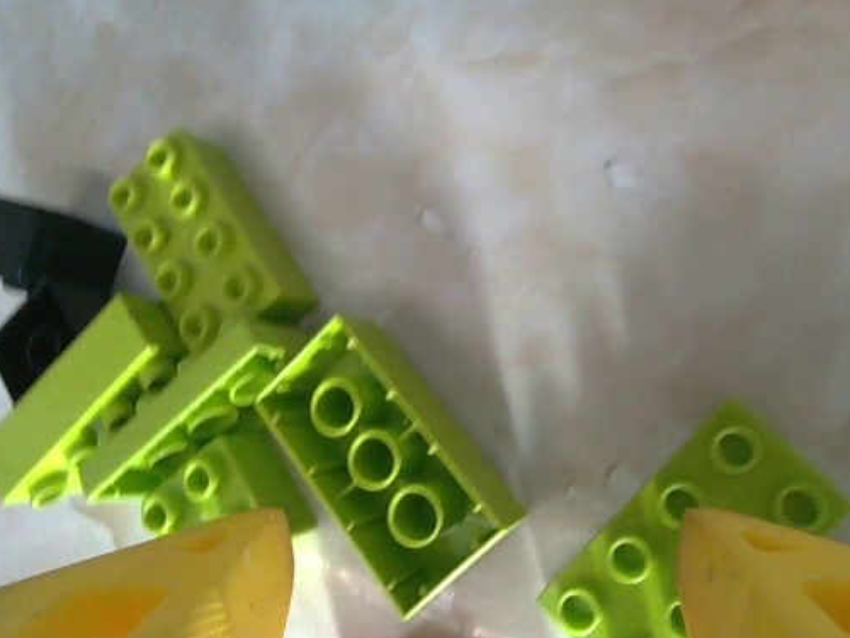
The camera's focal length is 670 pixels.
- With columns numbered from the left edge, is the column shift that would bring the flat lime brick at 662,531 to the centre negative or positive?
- negative
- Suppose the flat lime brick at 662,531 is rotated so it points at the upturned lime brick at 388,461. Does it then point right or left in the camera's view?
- left
